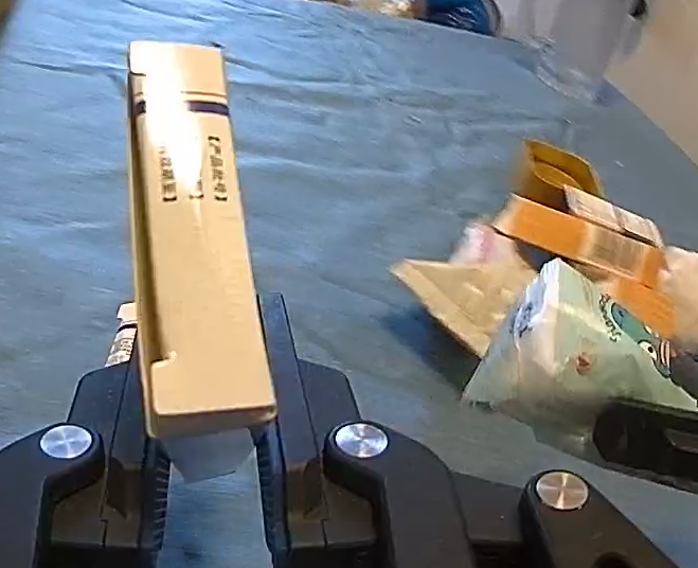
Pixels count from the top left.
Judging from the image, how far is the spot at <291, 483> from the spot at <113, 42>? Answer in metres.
I'd say 0.456 metres.
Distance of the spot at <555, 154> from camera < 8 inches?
nope
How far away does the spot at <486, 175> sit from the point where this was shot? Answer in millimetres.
About 477 millimetres from the camera.
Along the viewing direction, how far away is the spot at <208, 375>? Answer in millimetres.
Estimated at 77 millimetres.
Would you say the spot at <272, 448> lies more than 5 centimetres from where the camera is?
yep
